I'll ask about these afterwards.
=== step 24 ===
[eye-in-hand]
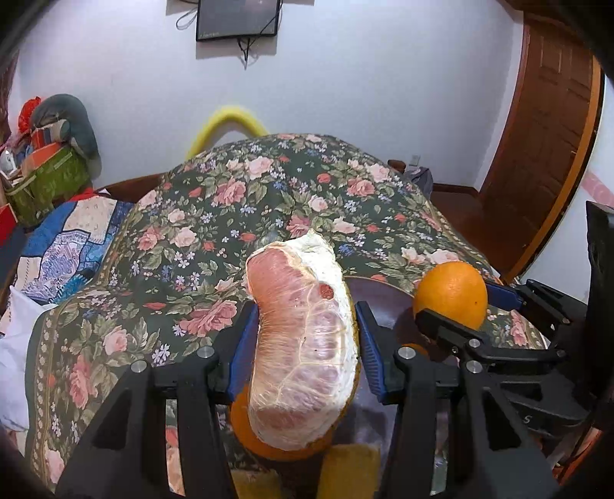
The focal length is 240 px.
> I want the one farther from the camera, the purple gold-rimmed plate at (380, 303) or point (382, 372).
purple gold-rimmed plate at (380, 303)
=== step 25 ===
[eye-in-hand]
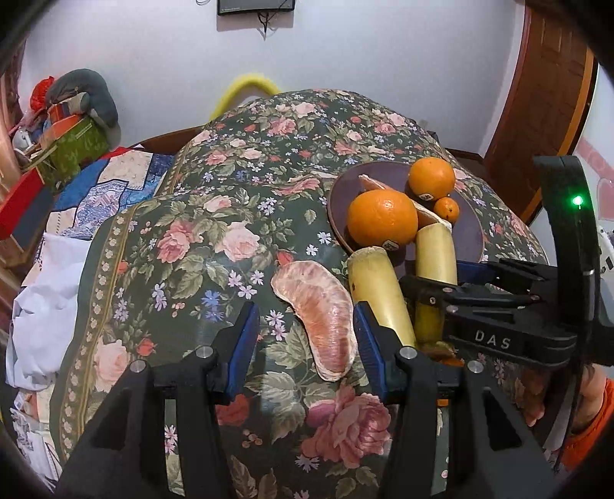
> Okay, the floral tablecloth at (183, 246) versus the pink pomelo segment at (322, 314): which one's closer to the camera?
pink pomelo segment
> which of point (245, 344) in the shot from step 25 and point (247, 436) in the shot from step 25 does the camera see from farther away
point (247, 436) in the shot from step 25
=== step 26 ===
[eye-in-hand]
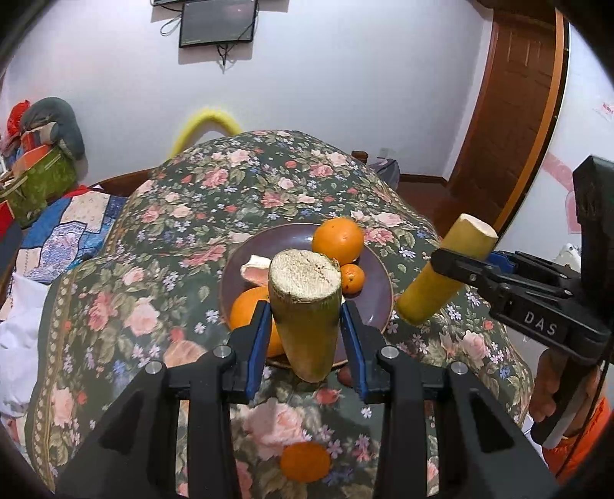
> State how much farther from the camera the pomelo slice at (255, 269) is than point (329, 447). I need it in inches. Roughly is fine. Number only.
4
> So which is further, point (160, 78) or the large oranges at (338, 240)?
point (160, 78)
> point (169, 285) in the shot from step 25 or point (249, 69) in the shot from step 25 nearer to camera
point (169, 285) in the shot from step 25
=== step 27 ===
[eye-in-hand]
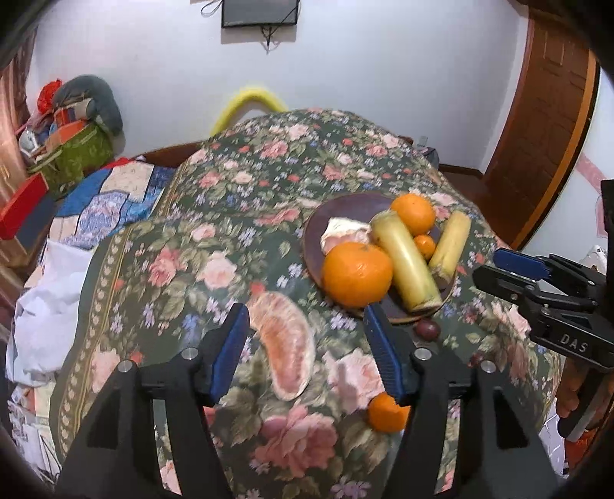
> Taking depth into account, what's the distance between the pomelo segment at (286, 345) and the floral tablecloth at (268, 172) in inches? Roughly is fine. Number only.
15
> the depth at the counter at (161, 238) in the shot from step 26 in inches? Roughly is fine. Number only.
14
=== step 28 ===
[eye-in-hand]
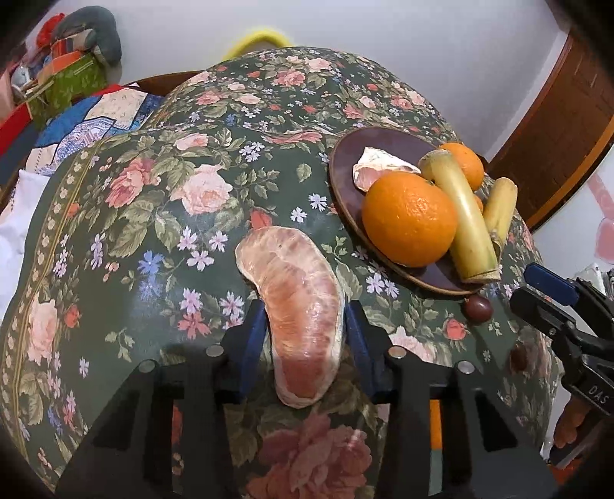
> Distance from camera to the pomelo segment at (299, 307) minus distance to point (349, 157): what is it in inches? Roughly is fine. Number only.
-3
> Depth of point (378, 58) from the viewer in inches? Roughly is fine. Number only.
40
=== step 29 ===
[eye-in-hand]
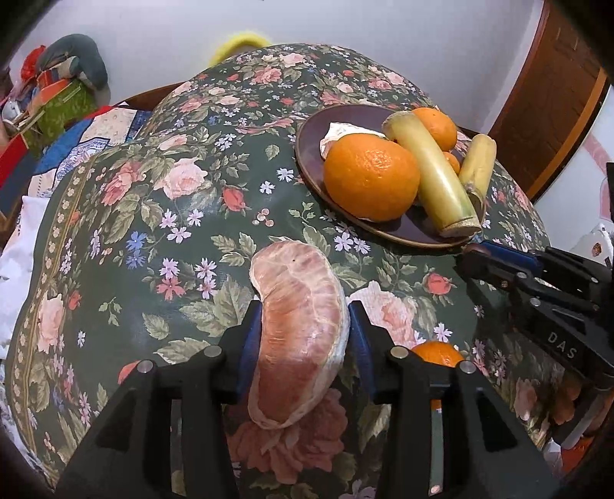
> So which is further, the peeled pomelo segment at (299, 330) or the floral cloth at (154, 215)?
floral cloth
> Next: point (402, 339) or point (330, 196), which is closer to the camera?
point (402, 339)
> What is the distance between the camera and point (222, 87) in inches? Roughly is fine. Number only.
15
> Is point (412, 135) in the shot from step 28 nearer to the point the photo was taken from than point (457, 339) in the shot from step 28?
no
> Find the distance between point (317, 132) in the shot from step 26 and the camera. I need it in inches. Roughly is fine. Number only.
56
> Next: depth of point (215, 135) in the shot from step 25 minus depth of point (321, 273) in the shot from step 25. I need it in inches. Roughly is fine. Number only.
12
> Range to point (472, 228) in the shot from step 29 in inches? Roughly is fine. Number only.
5
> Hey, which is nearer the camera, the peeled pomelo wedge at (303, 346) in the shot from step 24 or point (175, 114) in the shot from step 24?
peeled pomelo wedge at (303, 346) in the shot from step 24
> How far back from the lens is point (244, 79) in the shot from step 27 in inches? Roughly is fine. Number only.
41
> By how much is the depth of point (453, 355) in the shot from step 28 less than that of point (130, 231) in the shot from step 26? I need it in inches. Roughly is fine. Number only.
10
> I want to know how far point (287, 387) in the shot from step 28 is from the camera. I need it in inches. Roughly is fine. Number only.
4
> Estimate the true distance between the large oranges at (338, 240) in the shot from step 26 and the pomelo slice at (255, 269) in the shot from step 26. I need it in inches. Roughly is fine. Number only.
4
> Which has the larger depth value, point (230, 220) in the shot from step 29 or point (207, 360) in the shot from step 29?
point (230, 220) in the shot from step 29
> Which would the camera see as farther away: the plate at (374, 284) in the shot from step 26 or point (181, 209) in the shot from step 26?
point (181, 209) in the shot from step 26
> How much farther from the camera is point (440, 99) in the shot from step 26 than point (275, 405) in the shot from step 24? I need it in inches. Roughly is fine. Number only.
53
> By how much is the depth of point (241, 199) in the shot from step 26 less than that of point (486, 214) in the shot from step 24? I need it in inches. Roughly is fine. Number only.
47
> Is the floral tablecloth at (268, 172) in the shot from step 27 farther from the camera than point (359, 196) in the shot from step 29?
yes
